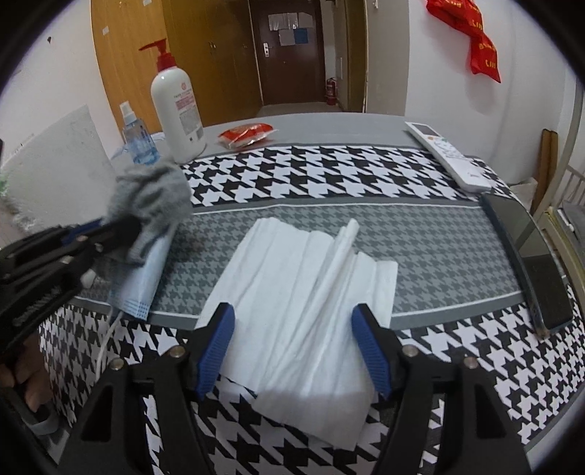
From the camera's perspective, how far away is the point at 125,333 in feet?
0.399

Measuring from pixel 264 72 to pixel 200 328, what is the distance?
3856 mm

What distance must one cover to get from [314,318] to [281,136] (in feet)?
0.905

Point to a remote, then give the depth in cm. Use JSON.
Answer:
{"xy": [450, 156], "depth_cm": 21.6}

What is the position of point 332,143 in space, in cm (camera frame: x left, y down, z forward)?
(-5.4, -12.7, 28.2)

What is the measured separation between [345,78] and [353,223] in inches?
114.61

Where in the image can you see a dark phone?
(527, 256)

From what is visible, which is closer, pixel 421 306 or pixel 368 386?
pixel 368 386

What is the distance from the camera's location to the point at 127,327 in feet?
0.411

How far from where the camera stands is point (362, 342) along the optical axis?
0.313 ft

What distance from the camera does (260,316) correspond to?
0.126 metres

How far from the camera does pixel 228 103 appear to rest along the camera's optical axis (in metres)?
1.812

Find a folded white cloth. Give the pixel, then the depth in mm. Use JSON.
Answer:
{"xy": [303, 277], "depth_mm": 140}

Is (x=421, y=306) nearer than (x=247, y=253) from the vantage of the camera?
Yes

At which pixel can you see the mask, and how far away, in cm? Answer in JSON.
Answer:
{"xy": [142, 281], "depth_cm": 12.6}

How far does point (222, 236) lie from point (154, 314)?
8.4 cm

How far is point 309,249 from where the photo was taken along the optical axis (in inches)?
6.11

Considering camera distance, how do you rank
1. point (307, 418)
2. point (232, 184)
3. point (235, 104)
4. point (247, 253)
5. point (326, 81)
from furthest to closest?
1. point (326, 81)
2. point (235, 104)
3. point (232, 184)
4. point (247, 253)
5. point (307, 418)

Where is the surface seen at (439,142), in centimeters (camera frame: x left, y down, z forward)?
(-20.3, -13.4, 24.2)

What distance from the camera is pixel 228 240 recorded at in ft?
0.573

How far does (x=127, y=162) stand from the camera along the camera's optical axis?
370 mm
